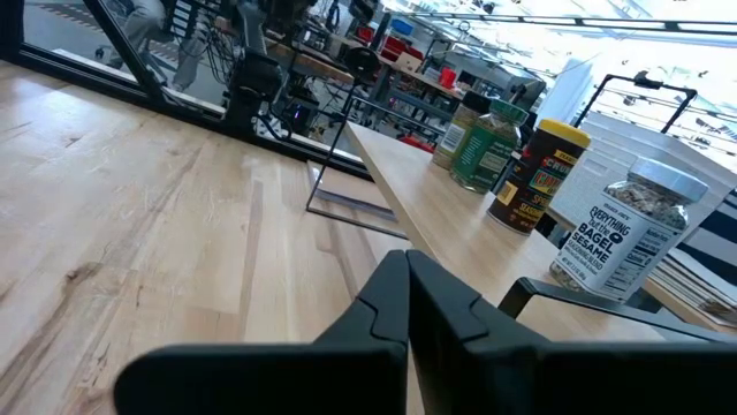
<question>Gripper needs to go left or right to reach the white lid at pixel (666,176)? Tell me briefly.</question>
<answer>That's right.</answer>
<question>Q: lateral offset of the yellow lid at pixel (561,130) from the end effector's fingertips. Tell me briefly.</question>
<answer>Something like 0.171 m to the right.</answer>
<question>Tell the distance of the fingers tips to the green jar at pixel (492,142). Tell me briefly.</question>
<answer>That's about 0.364 m.</answer>
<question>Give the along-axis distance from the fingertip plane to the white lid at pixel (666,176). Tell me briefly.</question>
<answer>It's 0.141 m.</answer>
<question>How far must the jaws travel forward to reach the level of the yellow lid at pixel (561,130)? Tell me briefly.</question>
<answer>0.256 m forward.</answer>
